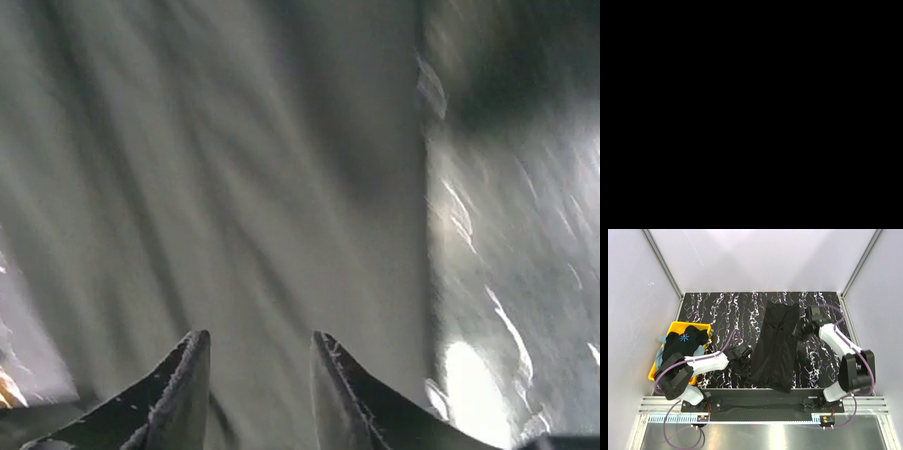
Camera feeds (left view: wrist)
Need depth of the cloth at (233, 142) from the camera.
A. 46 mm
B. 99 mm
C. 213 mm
C

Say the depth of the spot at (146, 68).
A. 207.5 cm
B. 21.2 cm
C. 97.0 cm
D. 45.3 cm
B

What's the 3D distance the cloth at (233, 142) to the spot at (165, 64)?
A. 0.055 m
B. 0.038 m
B

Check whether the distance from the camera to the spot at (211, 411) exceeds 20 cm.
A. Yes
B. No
A

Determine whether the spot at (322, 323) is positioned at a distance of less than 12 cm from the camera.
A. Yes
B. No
B

